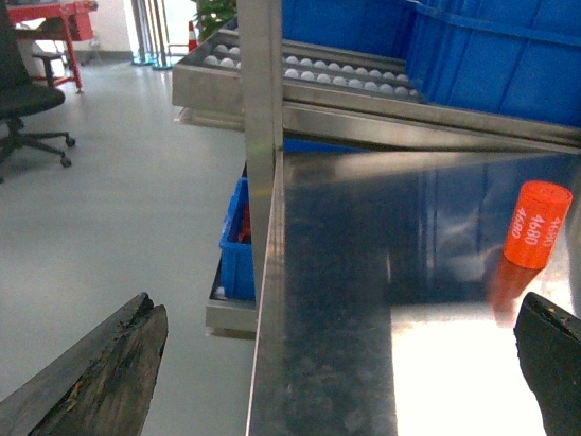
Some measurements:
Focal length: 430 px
lens-to-surface at x=416, y=399 distance: 31.0 cm
the surface at x=315, y=206 camera depth: 57.8 cm
the surface at x=247, y=282 camera distance: 105.0 cm
proximity winner the surface at x=113, y=337 vs the surface at x=233, y=253: the surface at x=113, y=337
